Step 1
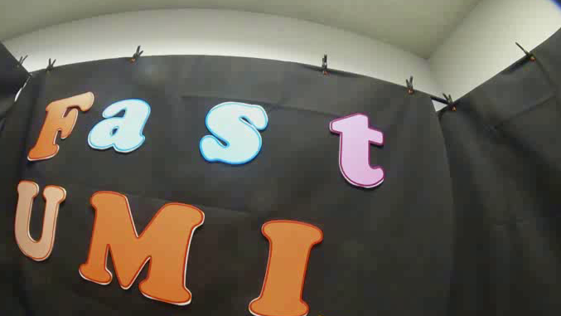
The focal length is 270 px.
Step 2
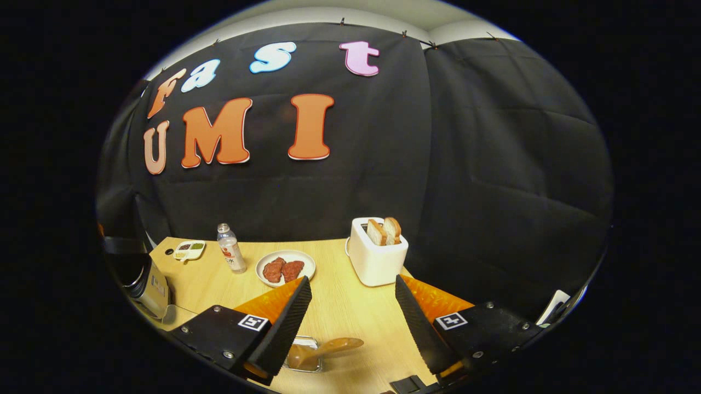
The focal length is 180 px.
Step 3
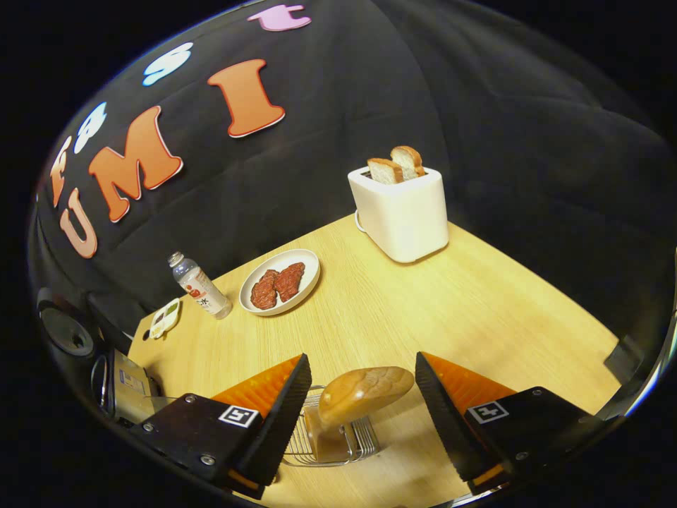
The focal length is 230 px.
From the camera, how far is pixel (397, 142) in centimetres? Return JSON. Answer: {"estimate_cm": 61.3}
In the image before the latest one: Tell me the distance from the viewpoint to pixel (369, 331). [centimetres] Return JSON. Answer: {"estimate_cm": 29.0}
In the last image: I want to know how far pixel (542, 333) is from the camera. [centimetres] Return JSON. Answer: {"estimate_cm": 17.7}
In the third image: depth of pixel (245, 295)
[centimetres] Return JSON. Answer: {"estimate_cm": 47.2}
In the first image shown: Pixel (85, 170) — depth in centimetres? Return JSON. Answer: {"estimate_cm": 67.1}
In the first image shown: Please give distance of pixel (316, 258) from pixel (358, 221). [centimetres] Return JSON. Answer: {"estimate_cm": 17.0}
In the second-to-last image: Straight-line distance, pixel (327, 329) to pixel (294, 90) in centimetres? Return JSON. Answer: {"estimate_cm": 87.4}
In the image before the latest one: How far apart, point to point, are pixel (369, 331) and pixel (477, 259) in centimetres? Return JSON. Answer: {"estimate_cm": 51.6}
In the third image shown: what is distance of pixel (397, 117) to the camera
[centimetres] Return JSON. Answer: {"estimate_cm": 56.6}
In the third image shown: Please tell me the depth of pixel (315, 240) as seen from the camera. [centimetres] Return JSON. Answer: {"estimate_cm": 62.3}
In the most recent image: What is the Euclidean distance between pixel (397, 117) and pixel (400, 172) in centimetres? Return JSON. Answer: {"estimate_cm": 43.2}
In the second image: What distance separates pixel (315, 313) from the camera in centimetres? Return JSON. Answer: {"estimate_cm": 34.4}
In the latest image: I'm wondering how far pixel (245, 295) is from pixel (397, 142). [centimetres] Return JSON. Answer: {"estimate_cm": 64.6}
